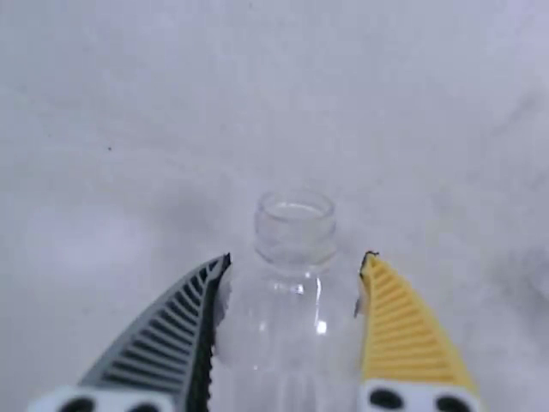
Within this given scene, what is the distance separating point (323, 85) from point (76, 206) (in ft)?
0.317

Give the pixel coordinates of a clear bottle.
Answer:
(292, 283)

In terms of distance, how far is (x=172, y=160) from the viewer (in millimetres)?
136

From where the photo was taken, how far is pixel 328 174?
136 millimetres

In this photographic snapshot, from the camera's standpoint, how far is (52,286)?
145 millimetres

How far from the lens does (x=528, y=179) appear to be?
5.38 inches

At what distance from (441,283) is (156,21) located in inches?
5.31

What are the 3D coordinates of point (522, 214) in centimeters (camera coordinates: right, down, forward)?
(8.8, 0.3, 13.9)

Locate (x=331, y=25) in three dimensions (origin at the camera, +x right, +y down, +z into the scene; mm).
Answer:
(18, -59, 127)

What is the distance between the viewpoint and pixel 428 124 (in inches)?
5.23

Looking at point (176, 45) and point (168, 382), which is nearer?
point (168, 382)

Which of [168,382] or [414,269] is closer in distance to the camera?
[168,382]

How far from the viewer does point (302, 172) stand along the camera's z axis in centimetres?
13.6

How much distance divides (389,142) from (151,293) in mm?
103

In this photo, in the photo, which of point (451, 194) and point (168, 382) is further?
point (451, 194)

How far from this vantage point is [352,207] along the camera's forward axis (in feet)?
0.455

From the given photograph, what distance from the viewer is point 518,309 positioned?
0.480ft

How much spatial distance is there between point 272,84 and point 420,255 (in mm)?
81
